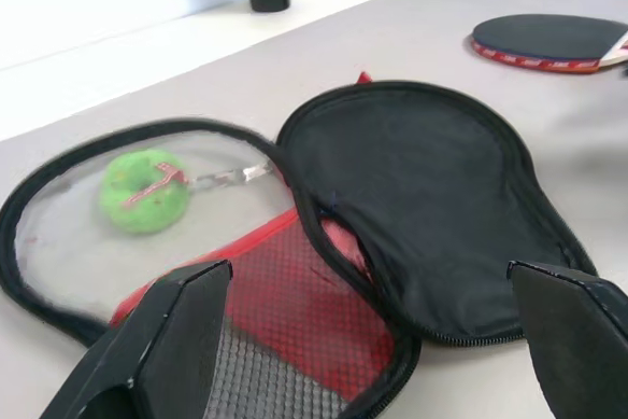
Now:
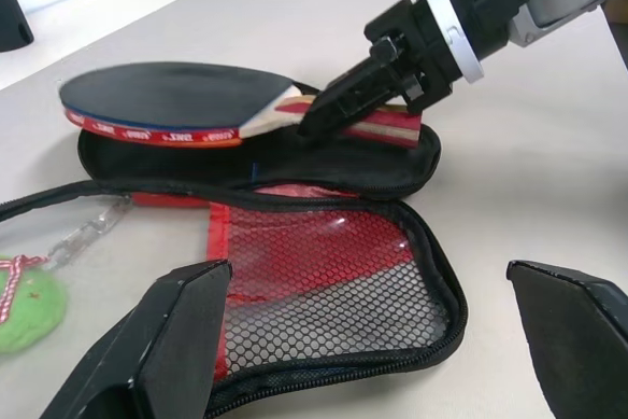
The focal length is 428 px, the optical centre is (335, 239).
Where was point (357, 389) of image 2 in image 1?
hidden
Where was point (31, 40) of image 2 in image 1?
[288, 6]
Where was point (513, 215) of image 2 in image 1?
out of view
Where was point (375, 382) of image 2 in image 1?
hidden
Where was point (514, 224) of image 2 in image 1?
out of view
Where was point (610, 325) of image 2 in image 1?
on the gripper
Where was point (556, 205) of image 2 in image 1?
out of view
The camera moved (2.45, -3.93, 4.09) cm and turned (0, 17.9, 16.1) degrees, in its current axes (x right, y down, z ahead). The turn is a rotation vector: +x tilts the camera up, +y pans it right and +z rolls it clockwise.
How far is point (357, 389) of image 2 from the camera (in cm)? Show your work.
Match in image 1: hidden, so can't triangulate
Estimated depth ≈ 17.3 cm
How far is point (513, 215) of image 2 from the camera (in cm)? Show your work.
Match in image 1: out of view, so can't triangulate
Estimated depth ≈ 24.7 cm
